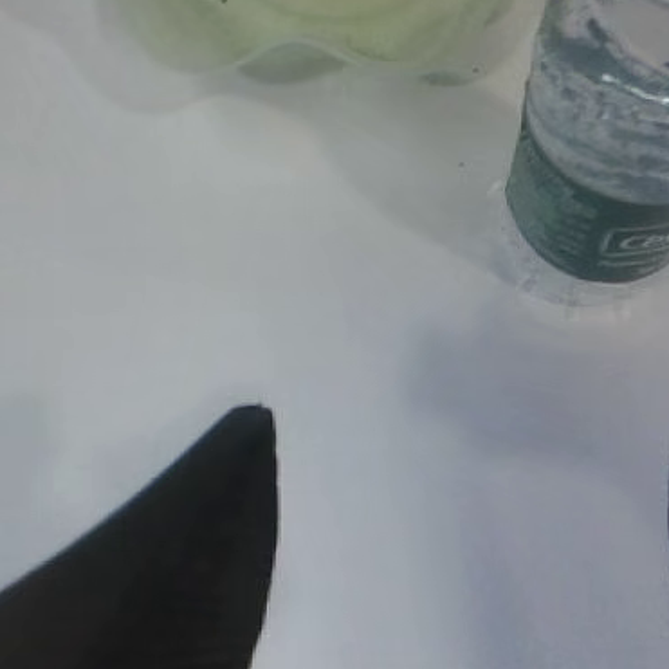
| the bottle gripper-relative location (cm) | right by 4.1, up by 4.3 and forward by 8.9 |
| the green label at (599, 237) from gripper fingertips (cm) | 13.5 |
